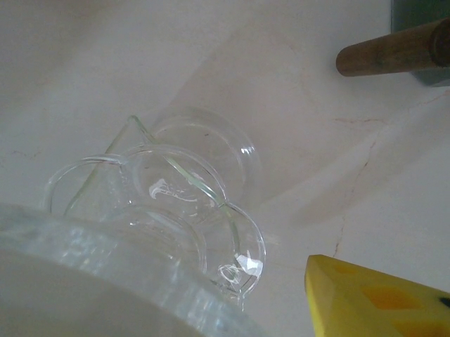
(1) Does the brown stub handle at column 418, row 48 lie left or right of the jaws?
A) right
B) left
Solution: A)
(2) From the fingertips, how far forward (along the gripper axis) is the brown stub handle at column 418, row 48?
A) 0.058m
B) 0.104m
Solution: A)
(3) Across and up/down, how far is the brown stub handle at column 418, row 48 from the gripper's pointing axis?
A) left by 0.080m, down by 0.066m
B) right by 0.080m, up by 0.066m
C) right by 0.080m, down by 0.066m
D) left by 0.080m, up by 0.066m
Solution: B)
